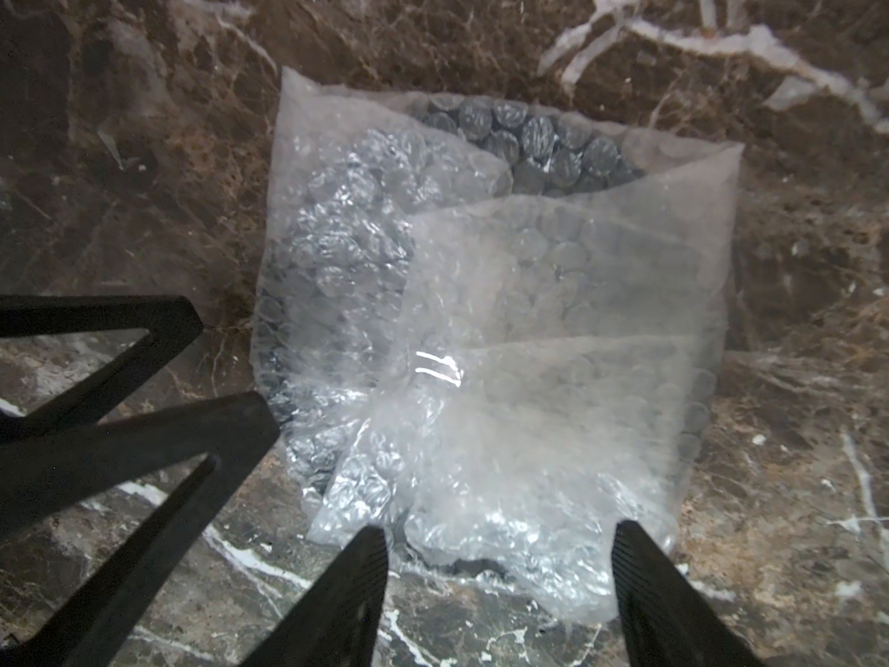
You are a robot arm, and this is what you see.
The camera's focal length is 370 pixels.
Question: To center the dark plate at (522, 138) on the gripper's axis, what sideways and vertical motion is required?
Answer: right 0.6cm and up 8.6cm

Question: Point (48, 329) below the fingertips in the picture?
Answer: no

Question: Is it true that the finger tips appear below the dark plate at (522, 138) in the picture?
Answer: yes

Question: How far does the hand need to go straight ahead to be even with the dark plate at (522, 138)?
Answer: 5.3cm

